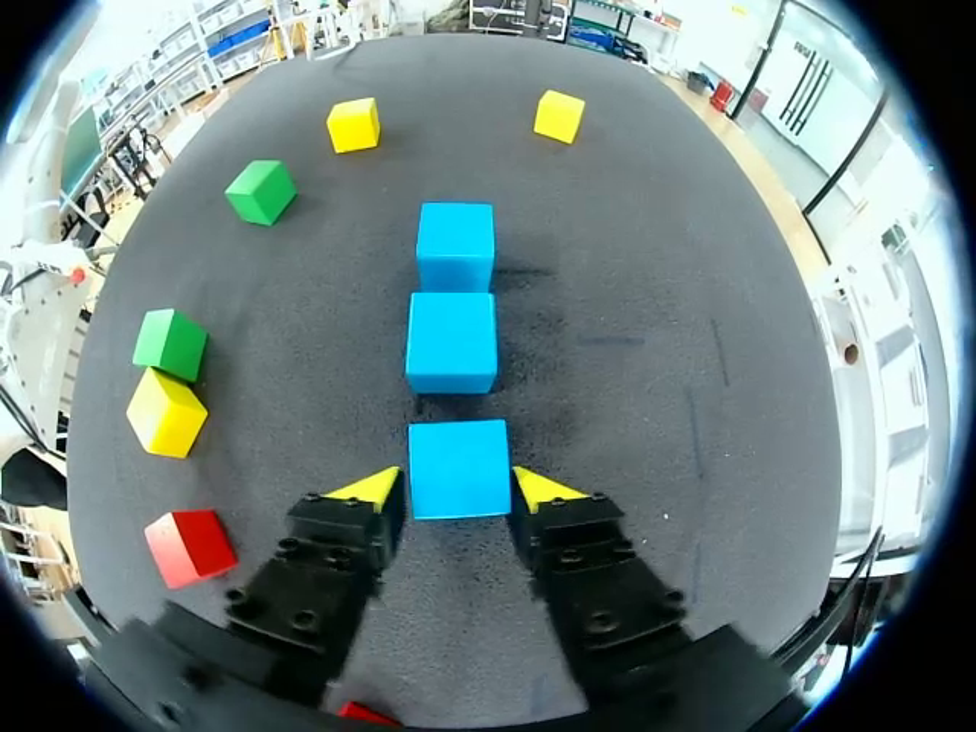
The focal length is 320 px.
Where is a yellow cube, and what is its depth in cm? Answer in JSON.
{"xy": [560, 110], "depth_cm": 17.4}
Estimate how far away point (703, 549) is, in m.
0.105
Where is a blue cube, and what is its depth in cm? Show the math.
Position in the image: (459, 458)
Opposite edges: (410, 472), (508, 467)
Size in the image = sqrt((508 - 410)**2 + (472 - 467)**2) = 98 px
Actual size ~ 3.0 cm
Distance from the camera = focal length * actual size / size in the image = 320 * 3.0 / 98 = 9.8 cm
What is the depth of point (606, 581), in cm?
5.1
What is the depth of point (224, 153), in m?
0.198
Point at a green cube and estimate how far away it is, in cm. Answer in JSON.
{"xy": [263, 191], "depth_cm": 14.2}
